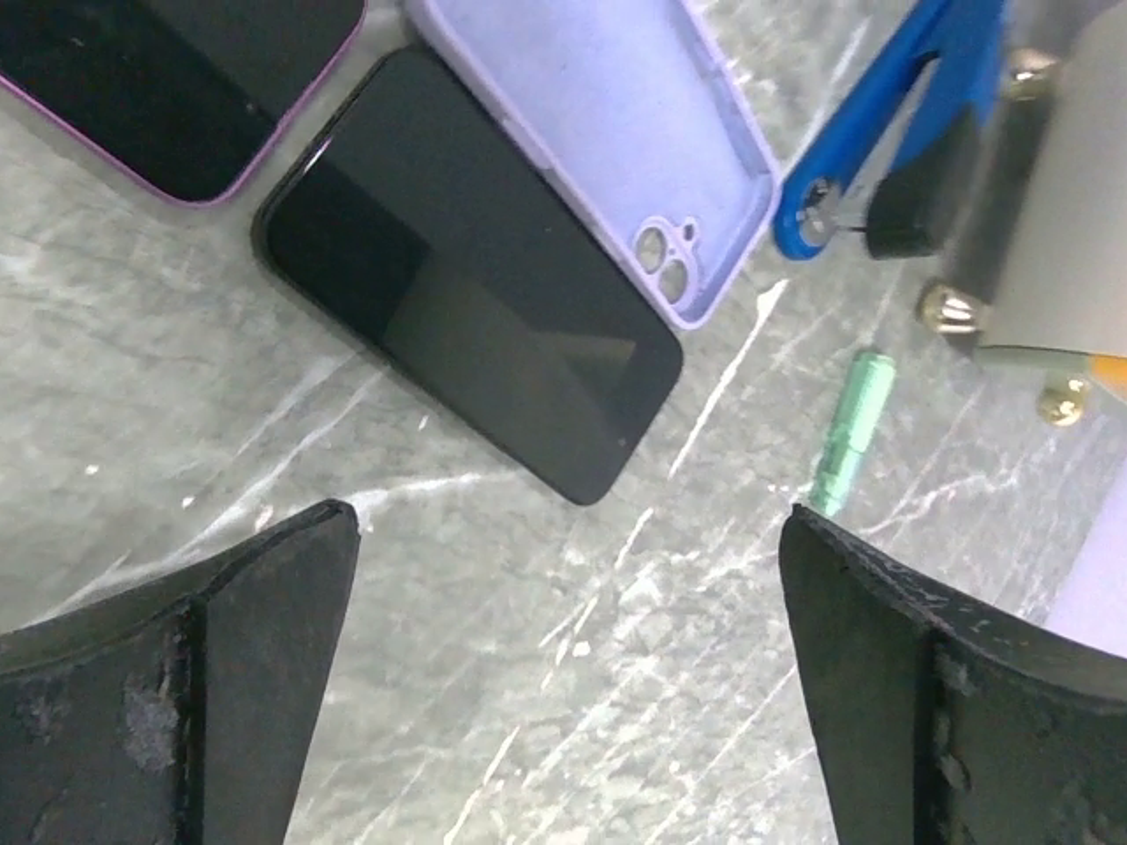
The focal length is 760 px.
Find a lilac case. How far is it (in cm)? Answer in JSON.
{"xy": [601, 80], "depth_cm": 23.6}
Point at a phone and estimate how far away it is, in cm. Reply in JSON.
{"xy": [419, 233], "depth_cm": 20.7}
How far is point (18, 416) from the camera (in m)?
0.164
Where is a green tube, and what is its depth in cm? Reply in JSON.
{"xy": [870, 374], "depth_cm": 37.1}
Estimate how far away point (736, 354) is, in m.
0.318
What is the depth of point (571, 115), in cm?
23.3
